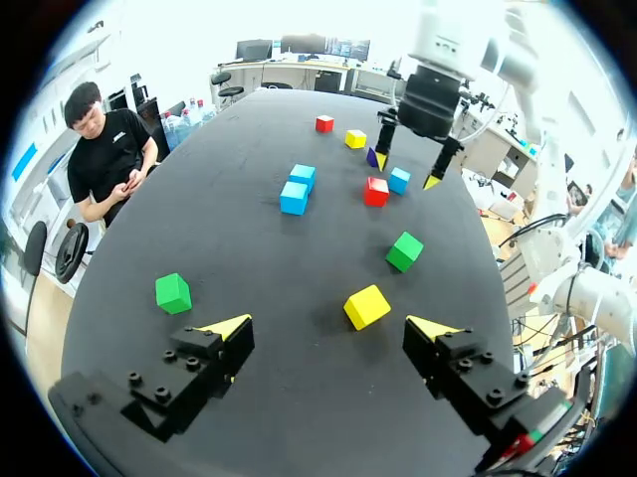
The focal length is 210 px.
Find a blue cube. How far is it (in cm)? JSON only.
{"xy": [293, 196], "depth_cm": 25.4}
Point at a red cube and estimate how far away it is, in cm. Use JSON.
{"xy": [376, 189], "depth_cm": 28.2}
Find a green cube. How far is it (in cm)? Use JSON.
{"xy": [171, 287], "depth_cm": 16.3}
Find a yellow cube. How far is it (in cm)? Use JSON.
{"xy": [365, 305], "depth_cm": 18.3}
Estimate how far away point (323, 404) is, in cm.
14.8
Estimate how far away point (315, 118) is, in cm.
48.5
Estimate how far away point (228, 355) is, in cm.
7.4
